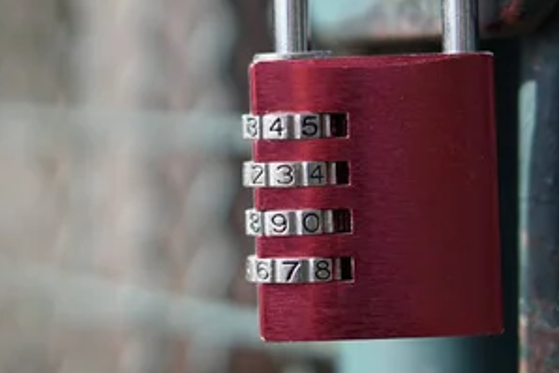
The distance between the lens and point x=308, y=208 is 380 mm.
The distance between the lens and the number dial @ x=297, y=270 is 380 mm.
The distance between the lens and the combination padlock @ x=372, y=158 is 378 mm.
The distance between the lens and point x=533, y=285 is 396 mm.
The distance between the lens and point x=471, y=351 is 413 mm.
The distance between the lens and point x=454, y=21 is 384 mm.
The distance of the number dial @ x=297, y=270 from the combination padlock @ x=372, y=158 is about 21 mm.
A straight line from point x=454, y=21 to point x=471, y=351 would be 62 mm long.
